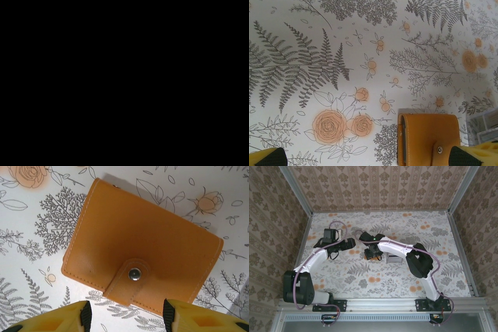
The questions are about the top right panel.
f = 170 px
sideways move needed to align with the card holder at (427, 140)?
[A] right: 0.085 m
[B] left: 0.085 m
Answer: [A] right: 0.085 m
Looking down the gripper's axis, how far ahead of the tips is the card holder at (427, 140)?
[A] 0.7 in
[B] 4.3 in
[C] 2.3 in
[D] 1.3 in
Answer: [B] 4.3 in
